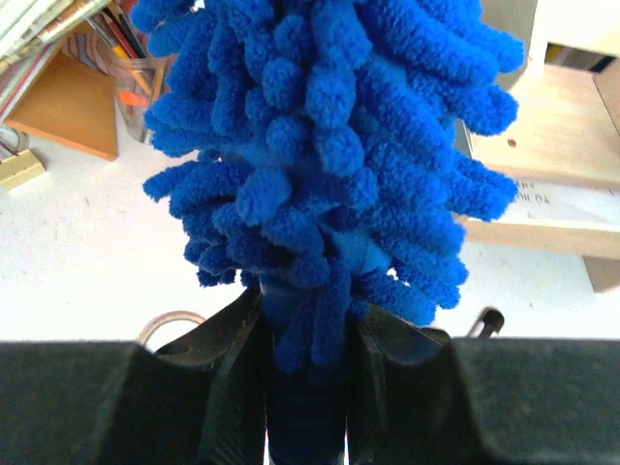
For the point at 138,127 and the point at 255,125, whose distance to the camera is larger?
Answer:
The point at 138,127.
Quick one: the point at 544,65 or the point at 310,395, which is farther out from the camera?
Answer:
The point at 544,65.
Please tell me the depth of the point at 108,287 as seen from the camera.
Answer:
Approx. 45.2cm.
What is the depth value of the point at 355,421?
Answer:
Approx. 9.4cm.
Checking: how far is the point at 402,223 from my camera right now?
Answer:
Approx. 8.8cm.
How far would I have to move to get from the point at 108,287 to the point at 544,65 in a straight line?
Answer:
Approx. 54.4cm.
